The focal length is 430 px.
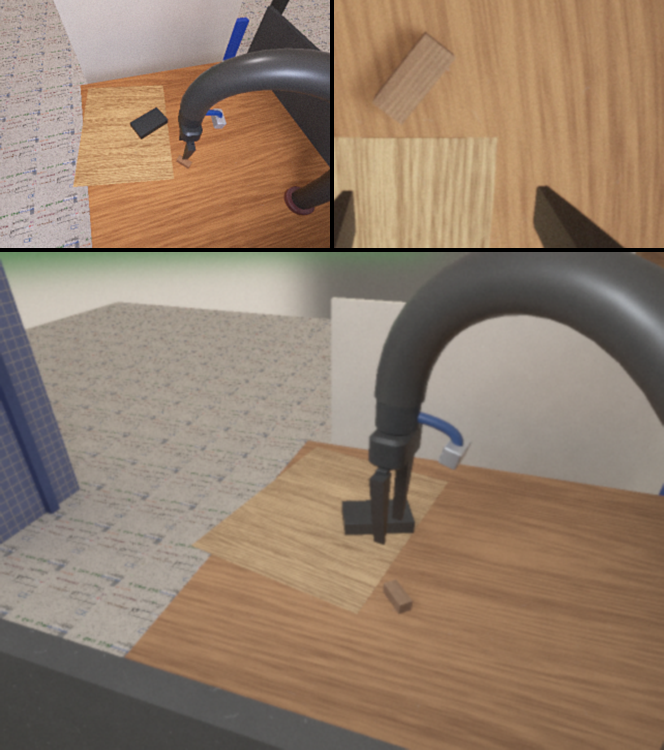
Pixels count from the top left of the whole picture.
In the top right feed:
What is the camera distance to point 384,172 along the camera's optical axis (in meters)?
0.28

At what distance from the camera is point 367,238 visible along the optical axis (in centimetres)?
29.4

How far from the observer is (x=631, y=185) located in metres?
0.32

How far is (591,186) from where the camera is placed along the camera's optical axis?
316 mm

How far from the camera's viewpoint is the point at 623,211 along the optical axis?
329mm

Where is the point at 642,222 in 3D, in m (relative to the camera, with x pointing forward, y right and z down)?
(0.337, 0.121, 0.081)

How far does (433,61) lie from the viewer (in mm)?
247

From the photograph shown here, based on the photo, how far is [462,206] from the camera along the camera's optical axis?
30.0 cm

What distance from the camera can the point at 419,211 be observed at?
11.60 inches

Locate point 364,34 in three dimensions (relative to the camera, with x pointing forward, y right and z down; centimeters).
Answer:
(25.2, -8.3, -5.6)

